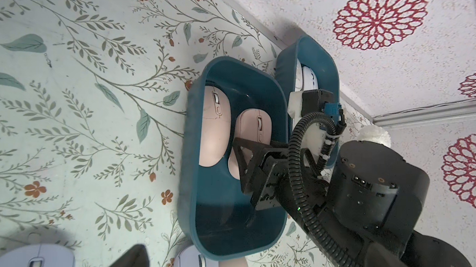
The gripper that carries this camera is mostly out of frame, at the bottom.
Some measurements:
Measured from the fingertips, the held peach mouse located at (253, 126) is 26.4 centimetres away.
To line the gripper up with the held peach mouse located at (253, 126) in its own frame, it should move 1.1 centimetres to the left and 7.1 centimetres down.
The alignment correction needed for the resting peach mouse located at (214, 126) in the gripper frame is 6.3 centimetres to the left and 5.3 centimetres down.
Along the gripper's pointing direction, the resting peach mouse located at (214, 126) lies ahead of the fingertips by 21.7 centimetres.
